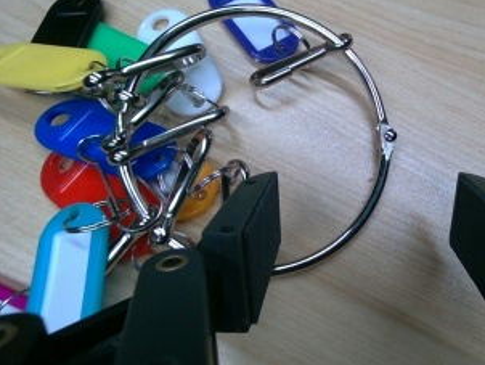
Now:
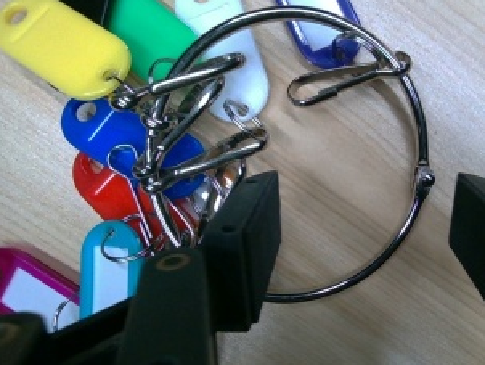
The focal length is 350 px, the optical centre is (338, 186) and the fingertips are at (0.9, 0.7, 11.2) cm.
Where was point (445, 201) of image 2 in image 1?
[410, 160]
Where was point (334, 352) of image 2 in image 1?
[320, 335]
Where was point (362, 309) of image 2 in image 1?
[344, 279]
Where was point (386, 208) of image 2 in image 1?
[352, 173]
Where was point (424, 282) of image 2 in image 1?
[407, 240]
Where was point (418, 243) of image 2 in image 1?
[392, 202]
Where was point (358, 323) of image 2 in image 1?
[343, 296]
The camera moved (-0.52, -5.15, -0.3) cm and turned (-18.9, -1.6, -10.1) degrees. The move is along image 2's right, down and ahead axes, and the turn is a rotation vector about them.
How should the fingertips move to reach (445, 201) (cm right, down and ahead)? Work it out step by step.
Same point in image 1: (410, 160)
Lens distortion: small
Corrected for the turn = (410, 160) rotated by (18.9, 1.6, 10.1) degrees = (441, 52)
Disparity in y = 52 - 201 = -149 px
Pixels from centre = 52 - 186 = -134 px
Depth = (focal length * move down - pixels from centre * move ahead) / disparity = (350 * (-5.15) - (-134) * (-0.3)) / (-149) = (-1802.5 - 40.2) / (-149) = -1842.7 / (-149) = 12.4 cm
Right of the camera = (x - centre x) * depth / focal length = (445 - 338) * 12.4 / 350 = 3.8 cm
Down from the camera = (y - centre y) * depth / focal length = (201 - 186) * 12.4 / 350 = 0.5 cm
Offset = (right, down, depth) - fingertips = (3.8, 0.5, 12.4) - (0.9, 0.7, 11.2) = (2.9, -0.2, 1.2) cm
Would closing now pinch that exact spot? maybe
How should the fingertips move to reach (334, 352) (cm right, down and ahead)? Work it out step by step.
Same point in image 1: (320, 335)
Lens distortion: small
Corrected for the turn = (320, 335) rotated by (18.9, 1.6, 10.1) degrees = (317, 208)
Disparity in y = 208 - 352 = -144 px
Pixels from centre = 208 - 186 = 22 px
Depth = (focal length * move down - pixels from centre * move ahead) / disparity = (350 * (-5.15) - 22 * (-0.3)) / (-144) = (-1802.5 - (-6.6)) / (-144) = -1795.9 / (-144) = 12.5 cm
Right of the camera = (x - centre x) * depth / focal length = (334 - 338) * 12.5 / 350 = -0.1 cm
Down from the camera = (y - centre y) * depth / focal length = (352 - 186) * 12.5 / 350 = 5.9 cm
Offset = (right, down, depth) - fingertips = (-0.1, 5.9, 12.5) - (0.9, 0.7, 11.2) = (-1.0, 5.2, 1.3) cm
Would closing now pinch that exact spot? no
